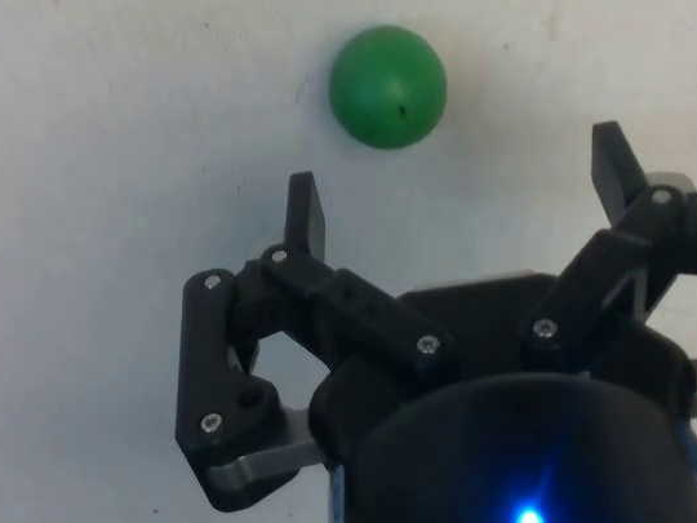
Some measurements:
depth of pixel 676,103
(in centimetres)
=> 30.8 cm.
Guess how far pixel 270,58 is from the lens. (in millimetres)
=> 304 mm.
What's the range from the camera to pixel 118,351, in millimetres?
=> 405 mm.
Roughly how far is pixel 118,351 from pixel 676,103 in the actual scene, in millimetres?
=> 286 mm.
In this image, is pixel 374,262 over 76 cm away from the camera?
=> No.
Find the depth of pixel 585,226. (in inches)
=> 13.6 in.
